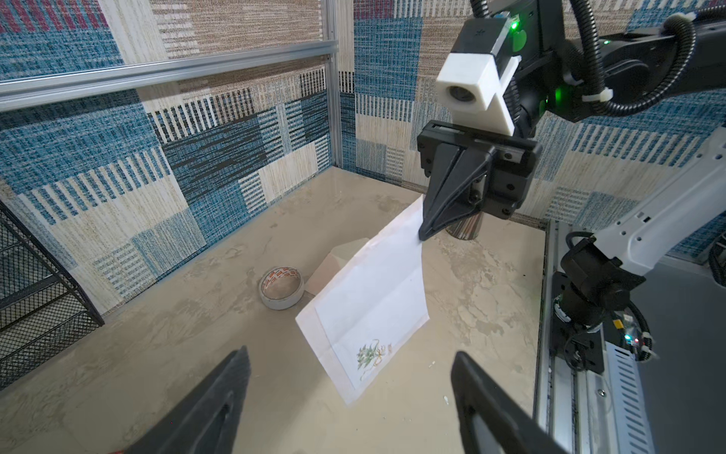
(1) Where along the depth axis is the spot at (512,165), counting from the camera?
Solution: 0.214 metres
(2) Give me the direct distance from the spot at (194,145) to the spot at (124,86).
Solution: 0.181 metres
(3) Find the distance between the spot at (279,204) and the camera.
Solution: 0.809 metres
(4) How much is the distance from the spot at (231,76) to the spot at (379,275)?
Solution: 0.630 metres
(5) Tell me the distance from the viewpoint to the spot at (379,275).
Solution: 0.201 metres
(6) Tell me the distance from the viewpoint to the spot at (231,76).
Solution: 0.615 metres
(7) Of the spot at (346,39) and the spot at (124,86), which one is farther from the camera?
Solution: the spot at (346,39)
